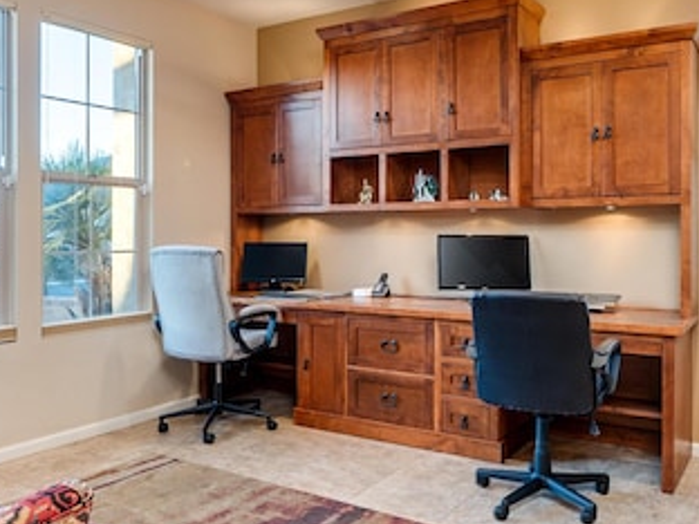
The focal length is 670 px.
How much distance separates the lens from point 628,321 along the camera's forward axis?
3.16 metres

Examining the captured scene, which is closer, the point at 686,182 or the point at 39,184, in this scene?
the point at 686,182

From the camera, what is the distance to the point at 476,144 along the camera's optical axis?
3824 mm

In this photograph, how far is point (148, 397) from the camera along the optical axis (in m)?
4.55

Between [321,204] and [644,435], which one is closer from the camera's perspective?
[644,435]

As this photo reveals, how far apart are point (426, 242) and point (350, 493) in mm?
1835

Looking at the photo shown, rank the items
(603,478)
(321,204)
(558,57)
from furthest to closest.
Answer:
(321,204) → (558,57) → (603,478)

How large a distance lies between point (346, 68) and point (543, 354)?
94.6 inches

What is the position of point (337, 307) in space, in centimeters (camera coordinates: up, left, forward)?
(-27, 6, 403)

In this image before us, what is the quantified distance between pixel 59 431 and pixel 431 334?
2184mm

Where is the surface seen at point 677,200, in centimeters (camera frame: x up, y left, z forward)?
(31, -166, 328)

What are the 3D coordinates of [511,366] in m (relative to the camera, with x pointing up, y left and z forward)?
(-0.44, -0.70, 2.86)

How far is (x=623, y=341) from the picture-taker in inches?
124

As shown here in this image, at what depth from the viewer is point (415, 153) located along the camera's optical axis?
4261 millimetres

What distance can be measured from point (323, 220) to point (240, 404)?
4.64ft

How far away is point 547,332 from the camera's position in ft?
8.94

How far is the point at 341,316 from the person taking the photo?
405cm

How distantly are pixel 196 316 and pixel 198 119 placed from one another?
155cm

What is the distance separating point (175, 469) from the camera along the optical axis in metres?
3.56

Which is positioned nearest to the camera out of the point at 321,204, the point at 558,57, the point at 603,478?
the point at 603,478

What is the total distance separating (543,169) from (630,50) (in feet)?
2.49

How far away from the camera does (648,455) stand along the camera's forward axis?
11.8ft

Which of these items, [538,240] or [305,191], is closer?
[538,240]
